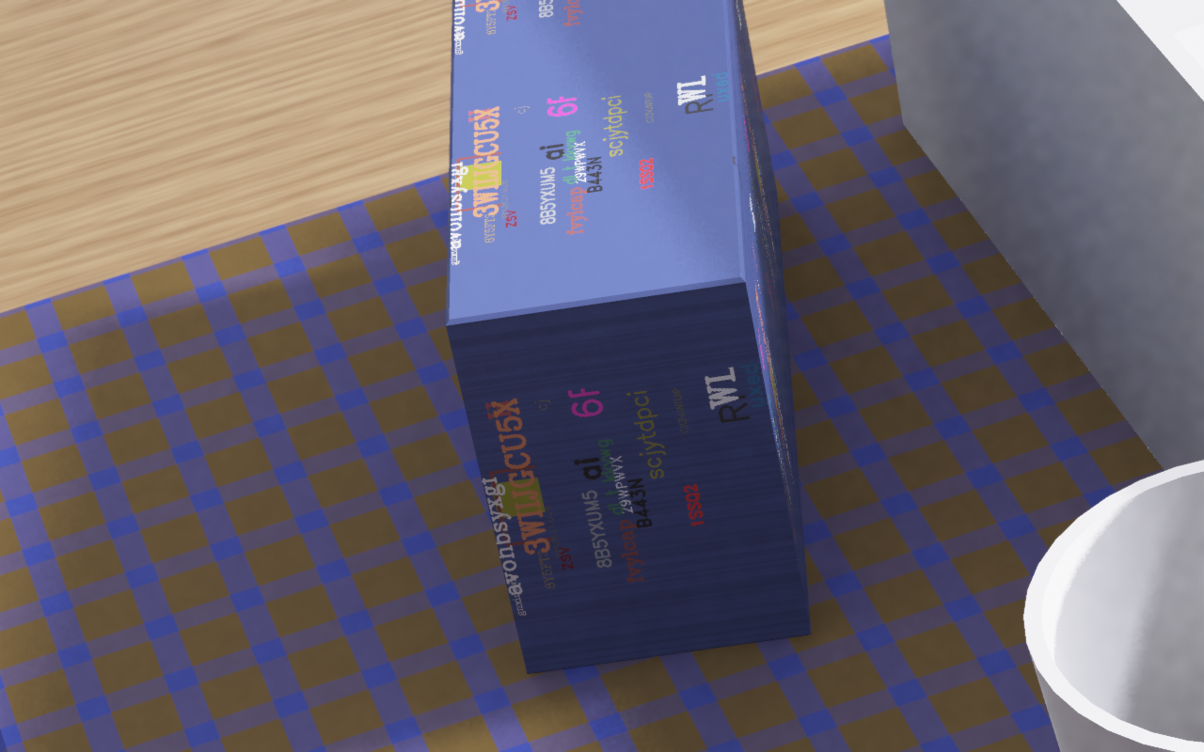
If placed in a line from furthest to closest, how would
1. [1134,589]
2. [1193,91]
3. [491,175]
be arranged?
[491,175], [1193,91], [1134,589]

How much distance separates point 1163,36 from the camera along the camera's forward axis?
917mm

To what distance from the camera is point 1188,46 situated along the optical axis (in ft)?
3.685

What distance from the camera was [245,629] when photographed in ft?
3.328

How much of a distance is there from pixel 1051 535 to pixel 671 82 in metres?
0.121

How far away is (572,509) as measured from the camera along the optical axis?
96.1 cm

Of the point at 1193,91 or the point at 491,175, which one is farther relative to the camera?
the point at 491,175

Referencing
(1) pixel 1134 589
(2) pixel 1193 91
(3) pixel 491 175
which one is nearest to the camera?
(1) pixel 1134 589

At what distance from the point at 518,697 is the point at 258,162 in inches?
53.36

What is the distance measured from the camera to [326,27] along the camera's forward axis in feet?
7.892

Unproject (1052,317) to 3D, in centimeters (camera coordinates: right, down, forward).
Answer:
(9.7, -1.3, 105.2)

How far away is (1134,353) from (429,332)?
174 mm

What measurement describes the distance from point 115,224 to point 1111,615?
149.4 centimetres

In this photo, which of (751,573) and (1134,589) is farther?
(751,573)

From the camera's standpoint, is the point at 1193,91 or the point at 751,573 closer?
the point at 1193,91

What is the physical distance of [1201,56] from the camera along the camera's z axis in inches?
44.05

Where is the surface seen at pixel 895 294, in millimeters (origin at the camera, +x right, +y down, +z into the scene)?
(65, -18, 1070)

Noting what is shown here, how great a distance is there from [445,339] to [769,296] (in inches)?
4.05

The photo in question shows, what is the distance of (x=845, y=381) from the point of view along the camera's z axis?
1.048 meters

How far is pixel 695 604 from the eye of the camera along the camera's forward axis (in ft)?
3.202

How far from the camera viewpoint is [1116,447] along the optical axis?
1.014 metres

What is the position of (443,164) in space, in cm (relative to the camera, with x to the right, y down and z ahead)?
(-7.5, -9.9, 229.0)

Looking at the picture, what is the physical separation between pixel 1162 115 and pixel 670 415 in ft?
0.367
